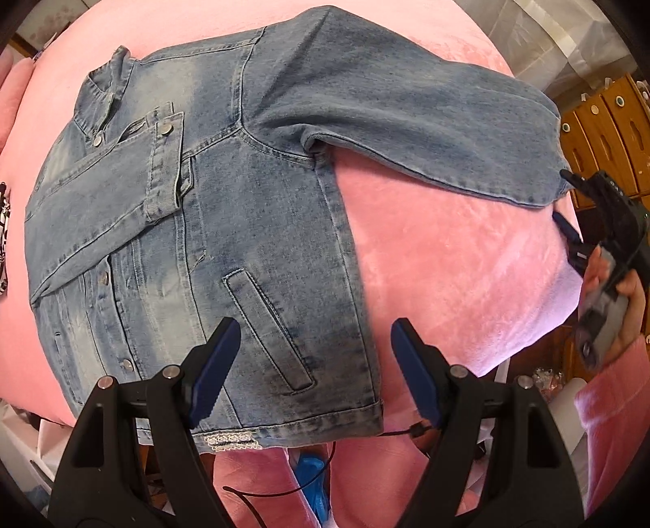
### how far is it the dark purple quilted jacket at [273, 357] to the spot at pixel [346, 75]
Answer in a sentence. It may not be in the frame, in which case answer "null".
null

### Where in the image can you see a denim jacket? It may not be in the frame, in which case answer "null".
[252, 243]

